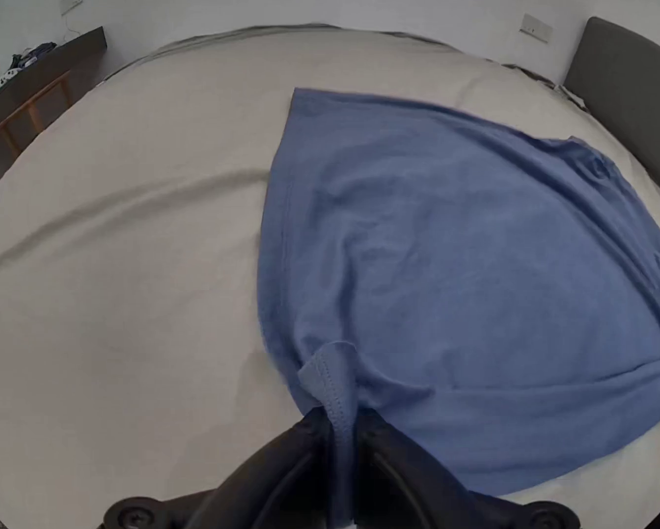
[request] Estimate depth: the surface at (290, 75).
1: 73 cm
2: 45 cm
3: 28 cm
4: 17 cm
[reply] 2: 45 cm
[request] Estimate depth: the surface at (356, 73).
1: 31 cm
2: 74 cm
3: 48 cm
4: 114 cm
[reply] 3: 48 cm
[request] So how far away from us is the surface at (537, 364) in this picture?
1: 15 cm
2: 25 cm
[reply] 1: 15 cm
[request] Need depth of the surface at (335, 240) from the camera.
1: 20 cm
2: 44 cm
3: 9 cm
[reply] 1: 20 cm
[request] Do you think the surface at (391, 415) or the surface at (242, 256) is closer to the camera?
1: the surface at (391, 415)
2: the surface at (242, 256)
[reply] 1: the surface at (391, 415)
